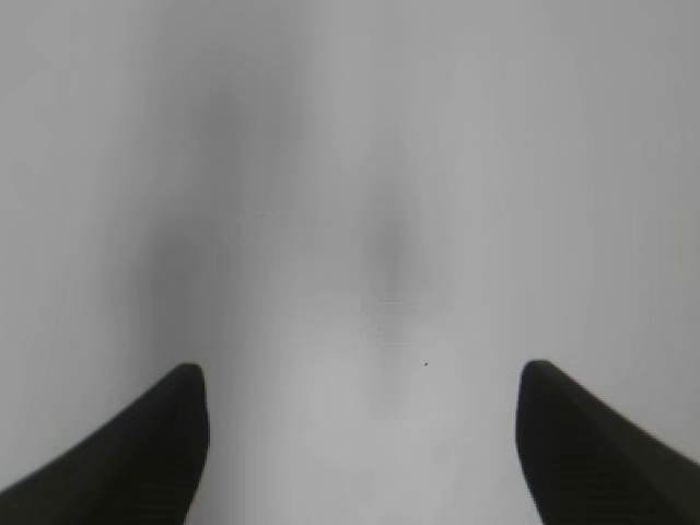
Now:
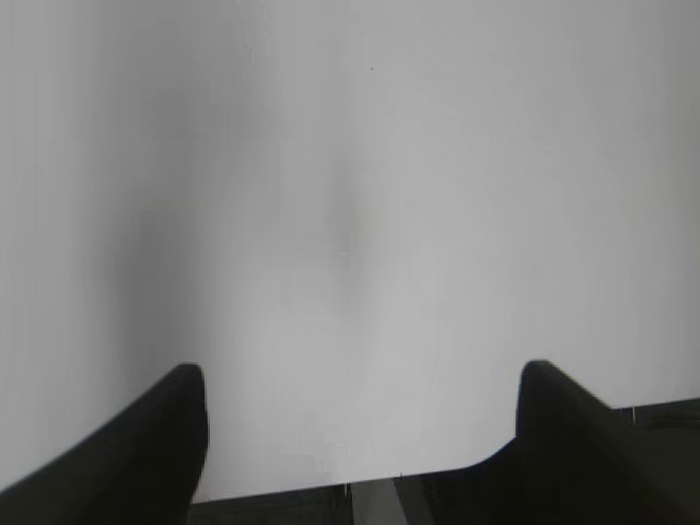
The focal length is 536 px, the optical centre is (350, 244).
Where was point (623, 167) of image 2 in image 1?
out of view
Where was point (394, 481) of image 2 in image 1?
out of view
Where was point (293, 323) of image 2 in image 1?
out of view
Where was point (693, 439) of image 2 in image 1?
out of view
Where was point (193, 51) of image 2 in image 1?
[218, 373]
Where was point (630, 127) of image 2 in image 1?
out of view
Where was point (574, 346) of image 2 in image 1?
out of view
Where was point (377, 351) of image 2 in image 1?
out of view
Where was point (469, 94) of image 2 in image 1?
hidden
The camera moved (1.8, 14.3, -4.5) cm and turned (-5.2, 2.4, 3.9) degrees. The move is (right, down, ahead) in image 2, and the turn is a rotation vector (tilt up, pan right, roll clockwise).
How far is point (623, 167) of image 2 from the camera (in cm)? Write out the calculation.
In image 1: out of view, so can't triangulate
Depth ≈ 30.2 cm
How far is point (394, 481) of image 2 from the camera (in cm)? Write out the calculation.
In image 1: out of view, so can't triangulate
Depth ≈ 30.3 cm
